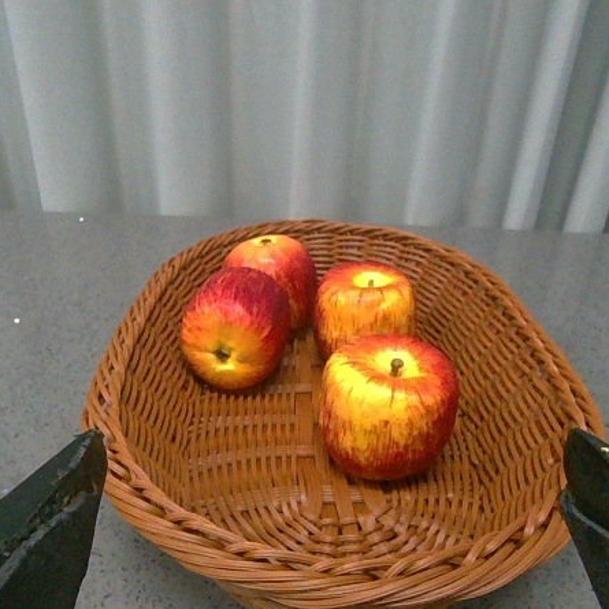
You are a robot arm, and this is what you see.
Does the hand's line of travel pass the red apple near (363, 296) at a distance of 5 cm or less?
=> no
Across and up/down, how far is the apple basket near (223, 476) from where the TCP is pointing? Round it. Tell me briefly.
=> Approximately 4 cm to the left and 14 cm down.
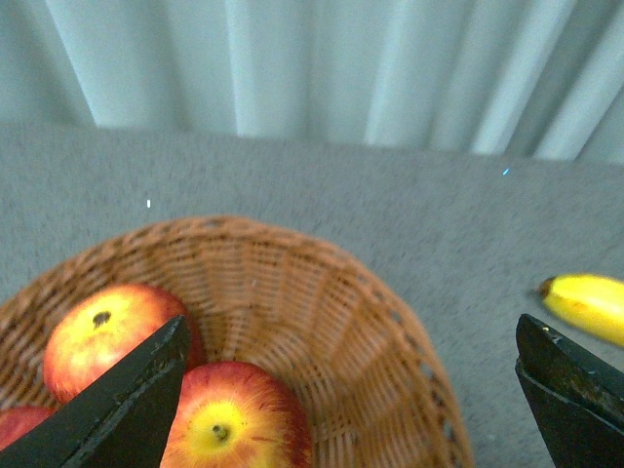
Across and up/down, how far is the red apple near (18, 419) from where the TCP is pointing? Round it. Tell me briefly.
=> Approximately 12 cm to the left and 6 cm down.
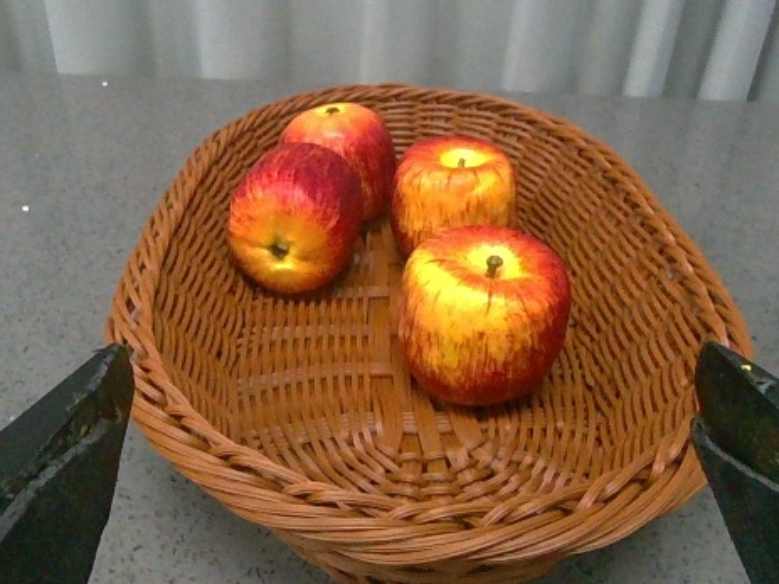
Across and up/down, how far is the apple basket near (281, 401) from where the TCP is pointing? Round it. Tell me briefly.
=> Approximately 3 cm to the left and 14 cm down.
